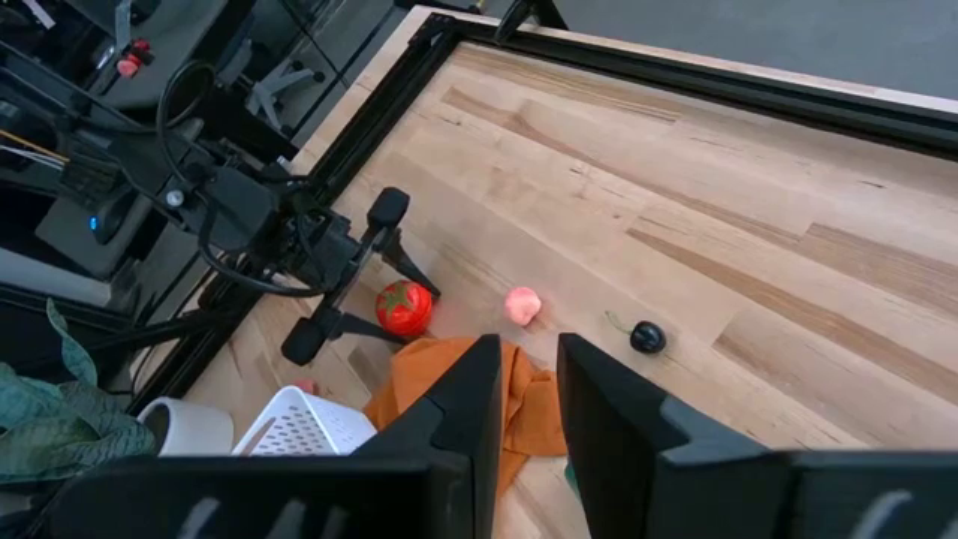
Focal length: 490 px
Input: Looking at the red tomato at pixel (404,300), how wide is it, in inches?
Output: It measures about 2.1 in.
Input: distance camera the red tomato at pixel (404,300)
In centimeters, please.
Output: Maybe 47.0 cm.
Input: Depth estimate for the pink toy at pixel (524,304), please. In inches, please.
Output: Approximately 16.4 in.
